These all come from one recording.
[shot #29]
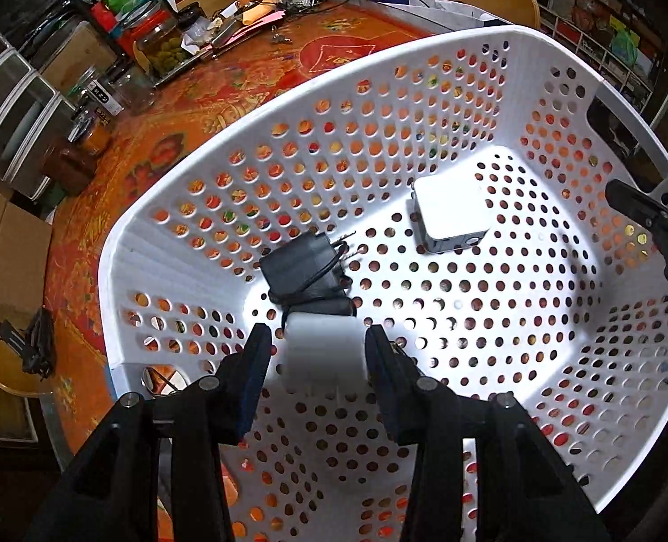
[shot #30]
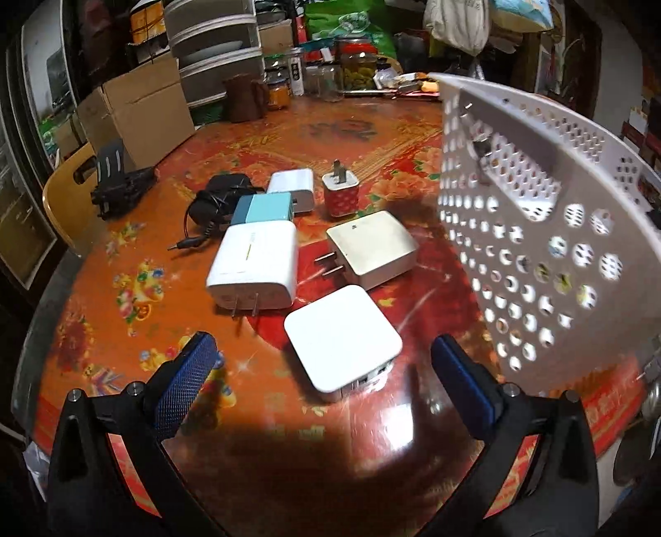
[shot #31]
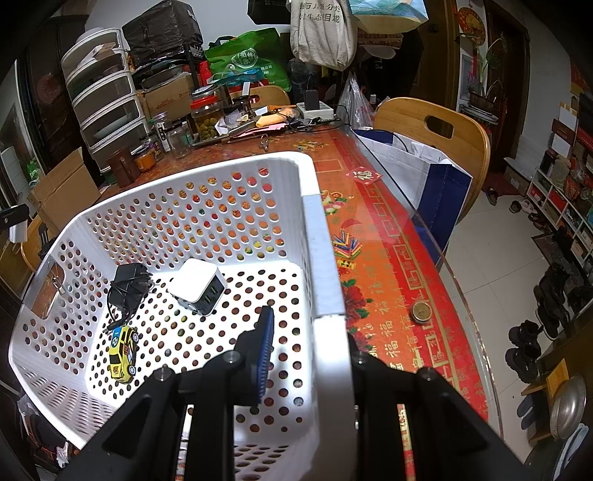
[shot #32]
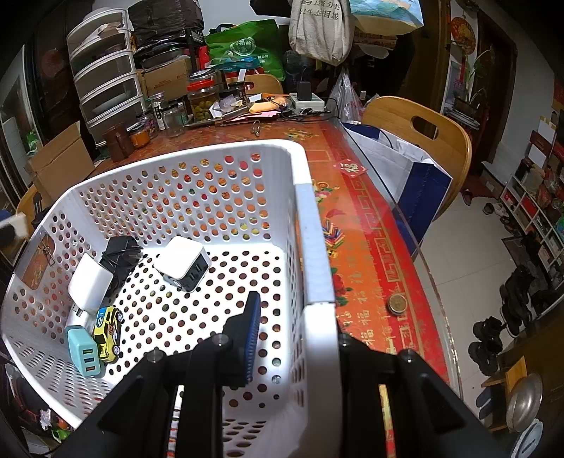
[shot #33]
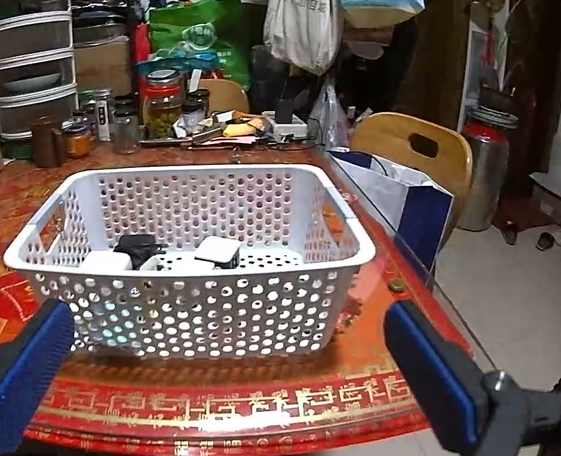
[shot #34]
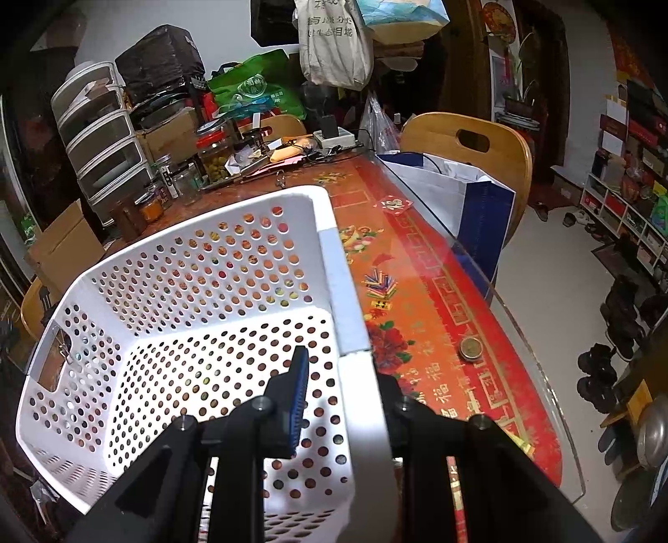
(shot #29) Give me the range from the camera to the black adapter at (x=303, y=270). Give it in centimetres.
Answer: 16.6
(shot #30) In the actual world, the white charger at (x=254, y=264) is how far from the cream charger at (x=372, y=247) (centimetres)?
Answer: 7.4
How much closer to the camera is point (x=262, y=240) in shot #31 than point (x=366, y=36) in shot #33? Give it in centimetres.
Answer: 80.8
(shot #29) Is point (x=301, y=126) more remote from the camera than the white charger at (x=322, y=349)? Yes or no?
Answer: no
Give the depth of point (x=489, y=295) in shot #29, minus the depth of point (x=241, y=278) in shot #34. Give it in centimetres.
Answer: -5.4
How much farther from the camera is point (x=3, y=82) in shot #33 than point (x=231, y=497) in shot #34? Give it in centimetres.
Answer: 65.4
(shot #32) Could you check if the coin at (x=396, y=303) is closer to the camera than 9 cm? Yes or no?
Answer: no
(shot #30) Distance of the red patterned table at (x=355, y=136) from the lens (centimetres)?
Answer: 35.4
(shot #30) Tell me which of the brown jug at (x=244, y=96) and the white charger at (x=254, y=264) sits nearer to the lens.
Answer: white charger
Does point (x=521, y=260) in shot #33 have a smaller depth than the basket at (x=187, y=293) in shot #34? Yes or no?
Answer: no
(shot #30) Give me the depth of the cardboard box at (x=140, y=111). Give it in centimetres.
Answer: 30.8
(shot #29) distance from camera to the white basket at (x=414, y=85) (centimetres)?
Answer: 12.0
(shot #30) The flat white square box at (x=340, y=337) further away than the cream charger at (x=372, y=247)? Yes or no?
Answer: no
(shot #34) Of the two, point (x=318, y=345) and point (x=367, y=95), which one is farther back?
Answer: point (x=367, y=95)
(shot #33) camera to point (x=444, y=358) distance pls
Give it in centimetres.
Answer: 8.4
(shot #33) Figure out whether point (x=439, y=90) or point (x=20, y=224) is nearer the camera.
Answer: point (x=20, y=224)
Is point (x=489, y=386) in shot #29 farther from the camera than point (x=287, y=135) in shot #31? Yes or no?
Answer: no
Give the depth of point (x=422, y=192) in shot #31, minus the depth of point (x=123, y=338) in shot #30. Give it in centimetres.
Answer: 29.0
